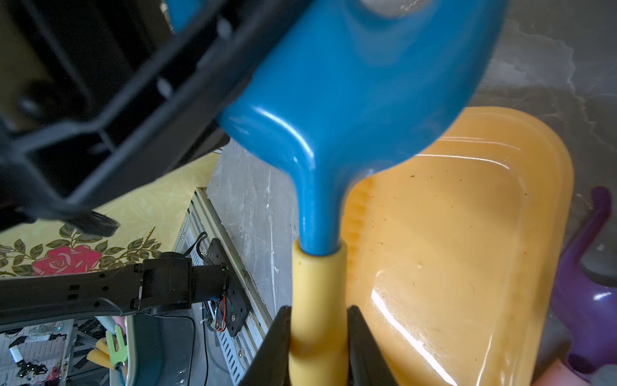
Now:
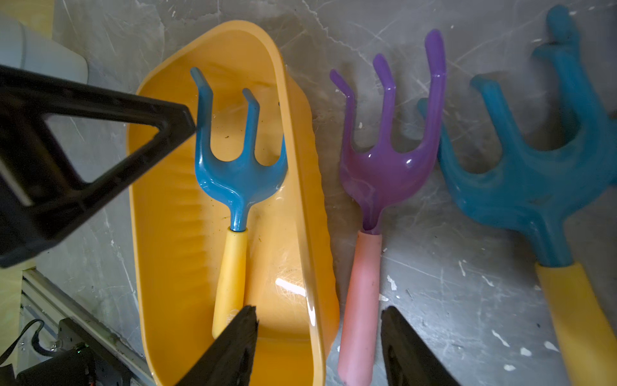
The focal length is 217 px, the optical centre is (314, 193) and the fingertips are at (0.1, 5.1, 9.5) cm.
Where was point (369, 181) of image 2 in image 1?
[595, 322]
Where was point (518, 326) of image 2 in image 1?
out of view
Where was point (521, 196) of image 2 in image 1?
out of view
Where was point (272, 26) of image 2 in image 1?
[511, 93]
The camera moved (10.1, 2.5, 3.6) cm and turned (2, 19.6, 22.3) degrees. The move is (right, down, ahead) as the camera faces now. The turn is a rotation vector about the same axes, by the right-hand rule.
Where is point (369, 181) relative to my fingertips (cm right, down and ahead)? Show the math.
In image 1: (595, 322)
Lens distortion: small
With the camera's turn undone = (595, 322) rotated by (-2, -19.6, -22.3) degrees = (474, 220)
Disparity in x = 474 - 369 = 105 px
Pixels from centre = 474 - 314 = 160 px
Depth = (focal length * move right - pixels from centre * move ahead) / disparity = (217 * 10.1 - 160 * 3.6) / 105 = (2191.7 - 576) / 105 = 1615.7 / 105 = 15.4 cm
Right of the camera = (x - centre x) * depth / focal length = (369 - 314) * 15.4 / 217 = 3.9 cm
Down from the camera = (y - centre y) * depth / focal length = (181 - 193) * 15.4 / 217 = -0.9 cm
Offset = (right, down, depth) - fingertips = (3.9, -0.9, 15.4) - (0.1, 5.1, 9.5) = (3.8, -6.0, 5.9) cm
Between the fingers? no
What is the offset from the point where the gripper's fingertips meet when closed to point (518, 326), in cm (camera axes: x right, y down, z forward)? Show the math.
In image 1: out of view, so can't triangulate
Estimated depth ≈ 13.3 cm
Right of the camera ≈ 12.5 cm
Down from the camera ≈ 7.6 cm
Offset = (right, down, depth) - fingertips = (12.5, 7.6, 13.3) - (0.1, 5.1, 9.5) = (12.4, 2.5, 3.8) cm
Between the fingers? no
